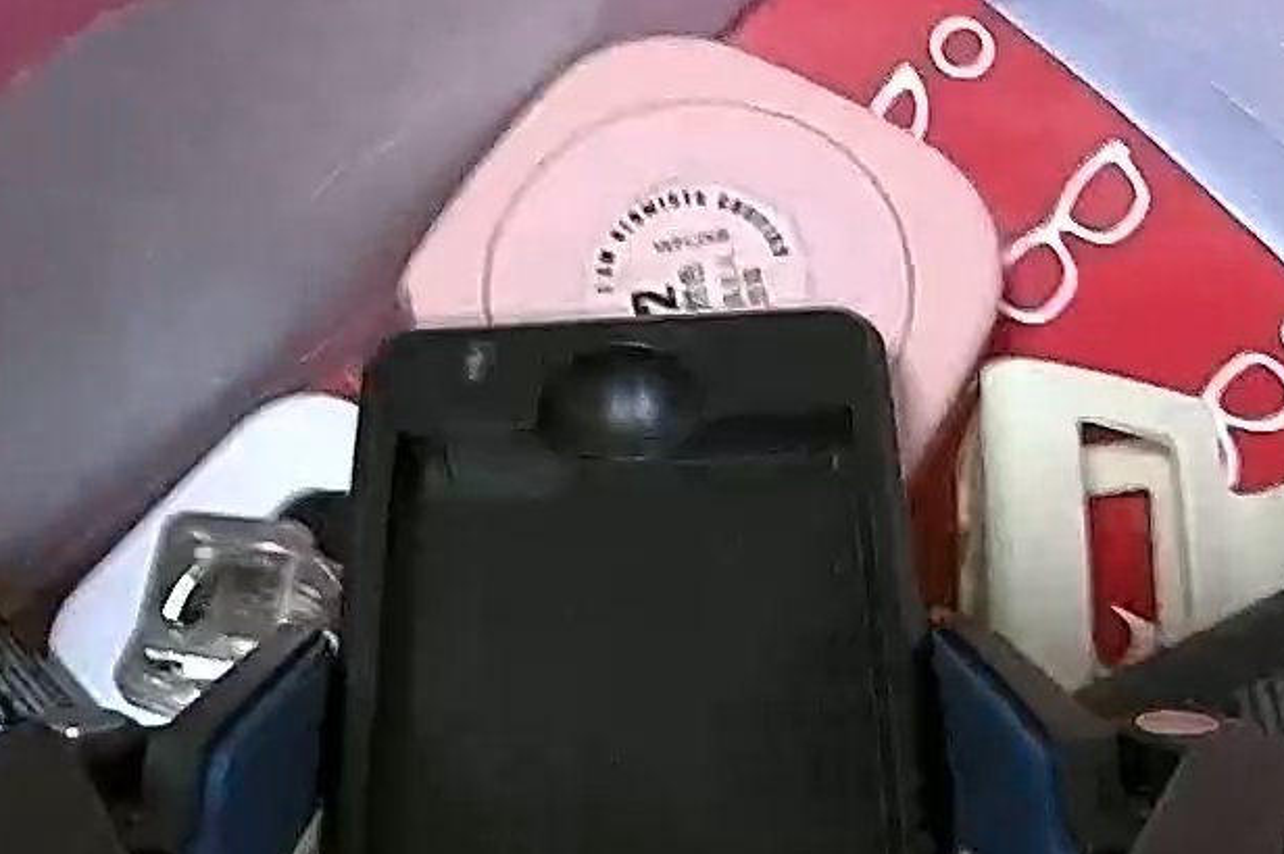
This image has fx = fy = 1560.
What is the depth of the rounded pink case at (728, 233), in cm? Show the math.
Physical size ≈ 7.4 cm
Edge pixels: (484, 158), (996, 315)
Size in pixels = √((996 − 484)² + (315 − 158)²) = 536 px
Distance = focal length × physical size ÷ size in pixels = 1560 × 7.4 ÷ 536 = 21.5 cm
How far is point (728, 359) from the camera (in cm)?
15.9
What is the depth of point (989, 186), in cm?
23.4
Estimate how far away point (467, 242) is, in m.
0.212
